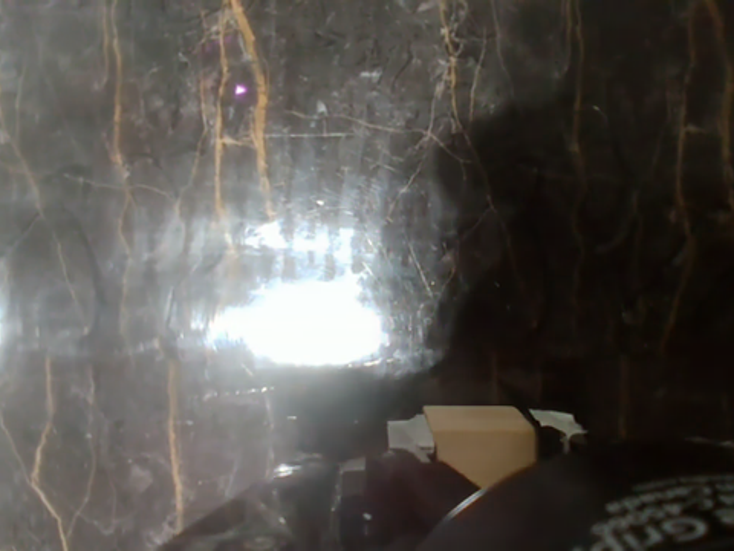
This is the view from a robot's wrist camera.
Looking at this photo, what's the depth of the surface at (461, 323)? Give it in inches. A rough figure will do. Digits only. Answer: 9
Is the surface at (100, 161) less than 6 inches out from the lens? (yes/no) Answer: No
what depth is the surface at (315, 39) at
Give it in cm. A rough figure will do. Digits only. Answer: 22
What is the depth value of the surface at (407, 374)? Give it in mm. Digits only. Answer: 226
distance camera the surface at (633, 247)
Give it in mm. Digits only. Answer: 223
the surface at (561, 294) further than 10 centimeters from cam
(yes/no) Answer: Yes
